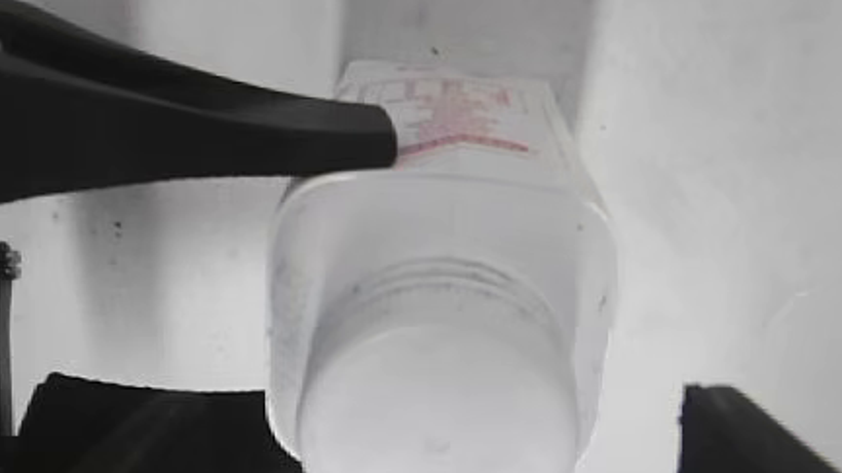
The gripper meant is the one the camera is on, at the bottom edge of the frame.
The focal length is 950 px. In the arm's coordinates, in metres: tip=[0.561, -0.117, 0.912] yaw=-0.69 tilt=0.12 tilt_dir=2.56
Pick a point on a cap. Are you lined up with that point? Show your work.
Cap: pixel (433, 421)
Where the gripper would land: (451, 428)
Offset right in the picture ≈ -0.003 m
Offset up in the picture ≈ 0.000 m
Picture right, in the arm's axes = (cos(yaw), sin(yaw)) = (cos(-0.69), sin(-0.69)) = (0.771, -0.637)
Picture up, in the arm's axes = (-sin(yaw), cos(yaw)) = (0.637, 0.771)
Move = offset right * picture right + offset up * picture up = -0.003 * (0.771, -0.637) + 0.000 * (0.637, 0.771) = (-0.002, 0.002) m
Goal = tip + move = (0.561, -0.117) + (-0.002, 0.002) = (0.559, -0.115) m
Length of the move = sqrt((-0.002)^2 + 0.002^2) = 0.003 m
Lined up (within 0.02 m)? 0.003 < 0.02, so yes
